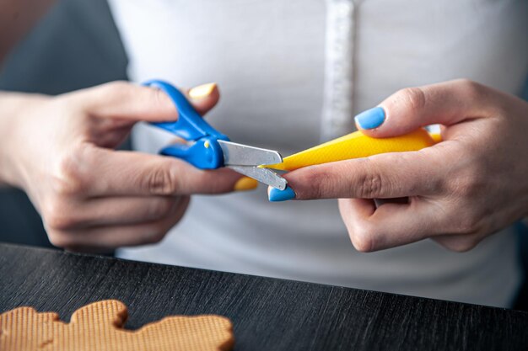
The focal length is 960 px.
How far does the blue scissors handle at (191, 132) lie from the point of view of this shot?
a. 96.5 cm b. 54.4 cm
b.
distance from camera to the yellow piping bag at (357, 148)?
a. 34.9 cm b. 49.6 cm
b.
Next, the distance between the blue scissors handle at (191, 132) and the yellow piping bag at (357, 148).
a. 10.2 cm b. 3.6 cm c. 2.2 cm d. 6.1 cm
a.
